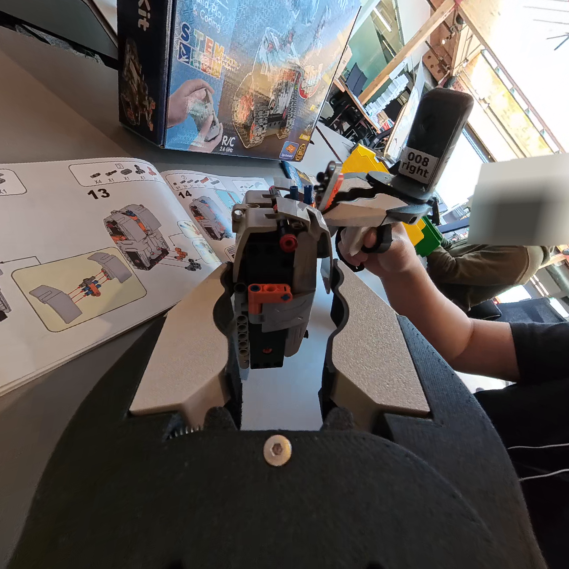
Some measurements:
Q1. What is the direct line distance between the surface at (94, 268) and the surface at (60, 203), in centimetres?
A1. approximately 4.9 centimeters

Q2. Which one is less deep in the scene, the surface at (60, 203) or the surface at (143, 412)?
A2. the surface at (143, 412)

Q3. how far is it the surface at (135, 25) to the surface at (143, 412)
(in centimetres)
A3. approximately 27.0 centimeters

